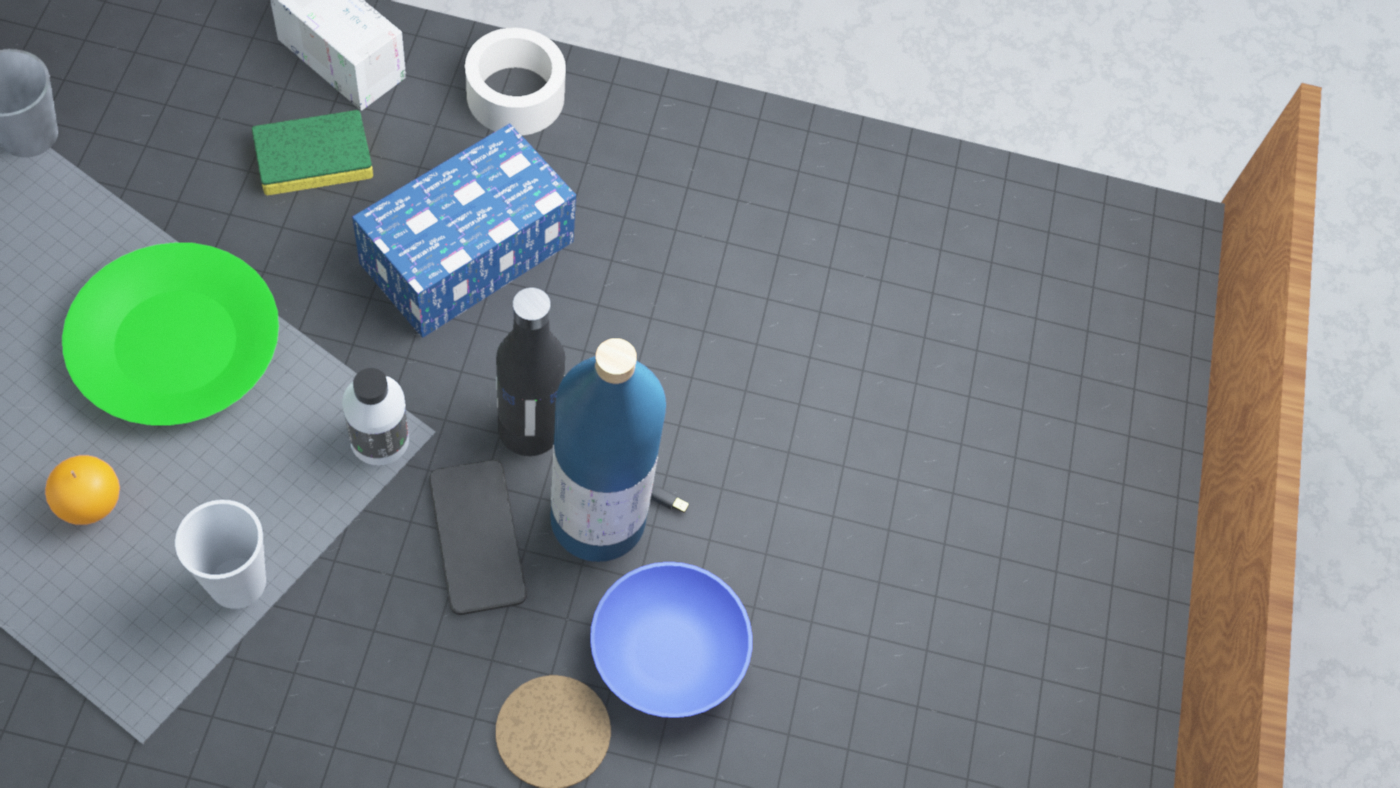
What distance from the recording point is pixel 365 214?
154.3 centimetres

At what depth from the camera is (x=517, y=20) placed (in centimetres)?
253.4

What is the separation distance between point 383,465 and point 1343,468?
4.719 ft

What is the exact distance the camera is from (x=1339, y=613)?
7.249ft

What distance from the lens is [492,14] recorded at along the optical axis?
2534 mm

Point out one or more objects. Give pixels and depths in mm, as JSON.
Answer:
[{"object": "box", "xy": [465, 229], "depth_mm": 1546}, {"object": "coaster", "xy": [553, 732], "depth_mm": 1417}]

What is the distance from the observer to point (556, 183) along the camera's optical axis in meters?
1.580

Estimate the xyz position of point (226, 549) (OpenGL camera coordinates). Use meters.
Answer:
(-0.415, -0.136, -1.441)

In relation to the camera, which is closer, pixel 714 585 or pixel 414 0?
pixel 714 585

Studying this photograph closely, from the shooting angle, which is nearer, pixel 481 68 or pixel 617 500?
pixel 617 500

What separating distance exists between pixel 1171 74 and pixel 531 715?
168.4 cm

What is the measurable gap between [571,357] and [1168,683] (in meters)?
0.634

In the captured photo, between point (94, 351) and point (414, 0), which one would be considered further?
point (414, 0)

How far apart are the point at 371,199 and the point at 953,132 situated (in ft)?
3.751

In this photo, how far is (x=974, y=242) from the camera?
5.574 feet

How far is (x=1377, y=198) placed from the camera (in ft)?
8.331

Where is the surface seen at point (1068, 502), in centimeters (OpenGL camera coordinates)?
(35.2, -10.4, -157.2)

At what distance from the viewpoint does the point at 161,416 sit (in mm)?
1496
